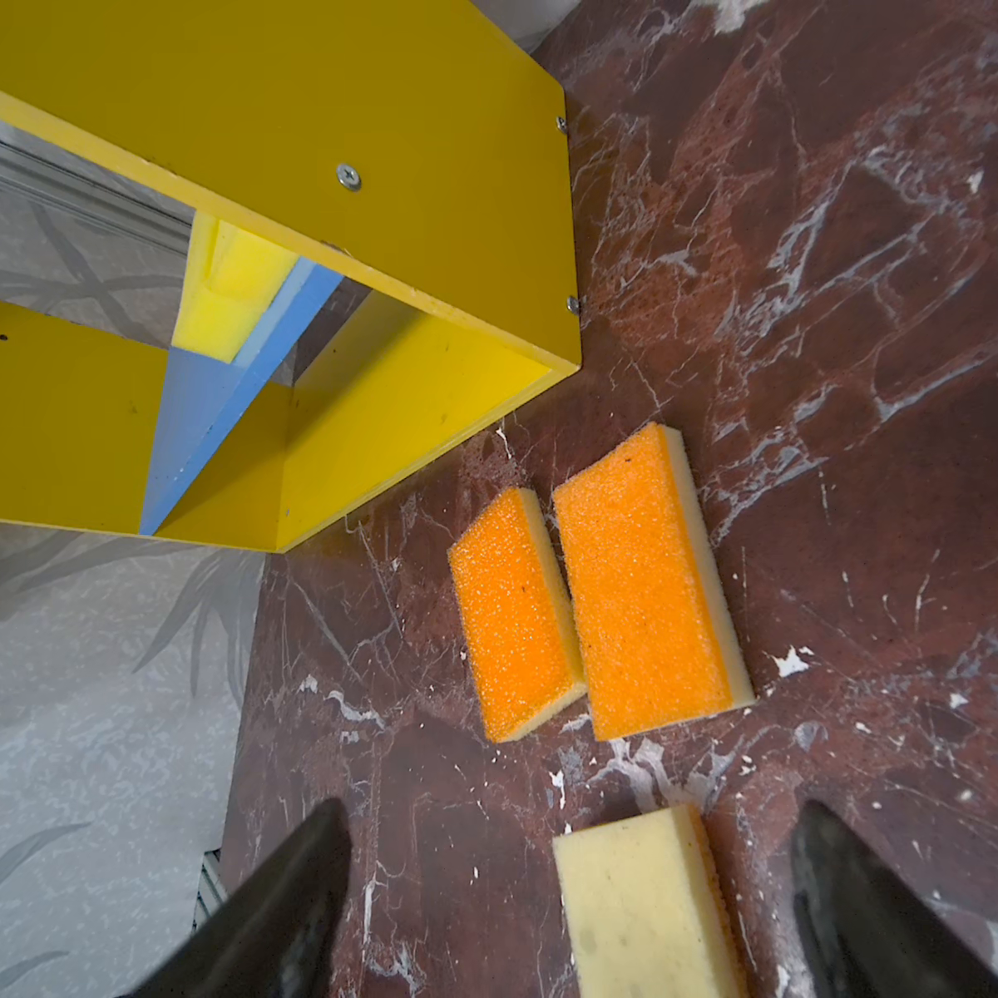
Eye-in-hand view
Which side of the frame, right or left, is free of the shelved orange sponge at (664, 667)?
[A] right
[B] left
B
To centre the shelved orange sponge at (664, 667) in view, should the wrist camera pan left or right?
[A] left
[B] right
B
